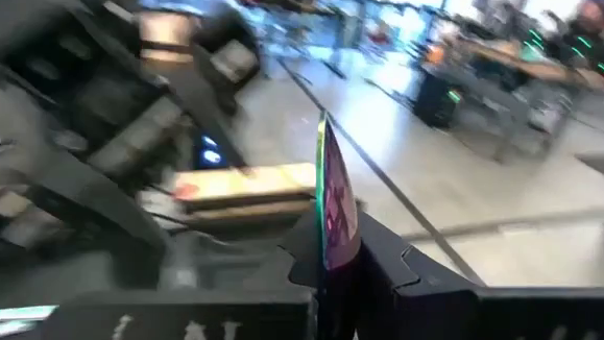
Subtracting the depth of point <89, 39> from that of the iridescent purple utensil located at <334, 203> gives -9.9 centimeters.
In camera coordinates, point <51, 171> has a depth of 16.4 centimeters.
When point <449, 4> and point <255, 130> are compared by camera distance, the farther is point <449, 4>.
